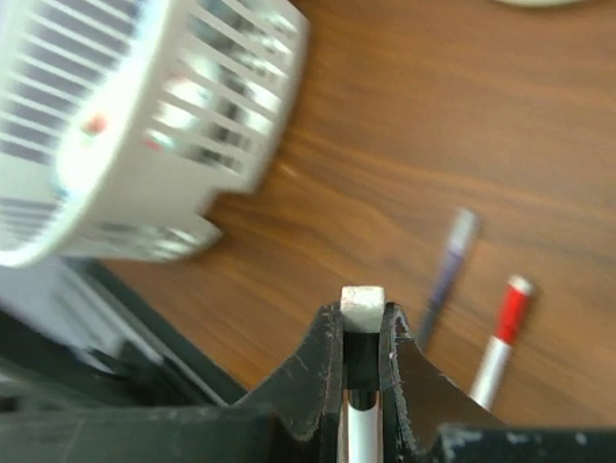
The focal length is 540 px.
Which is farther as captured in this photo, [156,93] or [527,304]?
[156,93]

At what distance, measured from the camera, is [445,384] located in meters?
0.088

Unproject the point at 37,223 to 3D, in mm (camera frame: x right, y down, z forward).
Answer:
(-280, -8, 587)

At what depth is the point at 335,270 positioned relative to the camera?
0.430 metres

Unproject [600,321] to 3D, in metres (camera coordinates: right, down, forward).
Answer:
(0.169, 0.052, 0.289)

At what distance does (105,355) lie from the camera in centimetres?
61.9

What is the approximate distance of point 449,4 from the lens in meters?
0.400

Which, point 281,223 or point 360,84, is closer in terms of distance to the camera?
point 360,84

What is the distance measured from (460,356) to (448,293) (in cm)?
4.3

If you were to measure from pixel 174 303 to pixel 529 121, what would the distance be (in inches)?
15.51

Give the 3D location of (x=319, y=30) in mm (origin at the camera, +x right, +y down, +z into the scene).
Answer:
(11, -182, 493)

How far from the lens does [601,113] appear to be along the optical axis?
0.310 metres

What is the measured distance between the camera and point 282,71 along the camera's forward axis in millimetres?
477

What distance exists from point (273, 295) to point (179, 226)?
104 millimetres

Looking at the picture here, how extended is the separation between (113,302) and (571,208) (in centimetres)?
52.8

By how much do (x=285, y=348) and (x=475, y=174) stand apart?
0.702 feet

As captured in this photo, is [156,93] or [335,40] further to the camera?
[335,40]

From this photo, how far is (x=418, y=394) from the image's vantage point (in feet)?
0.273

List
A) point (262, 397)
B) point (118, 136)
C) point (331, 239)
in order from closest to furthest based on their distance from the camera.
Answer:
point (262, 397) → point (118, 136) → point (331, 239)

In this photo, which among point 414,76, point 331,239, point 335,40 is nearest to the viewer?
point 414,76

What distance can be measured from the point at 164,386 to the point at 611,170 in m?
0.453

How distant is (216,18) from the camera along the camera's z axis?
0.406 meters

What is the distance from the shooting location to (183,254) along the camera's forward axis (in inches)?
21.49
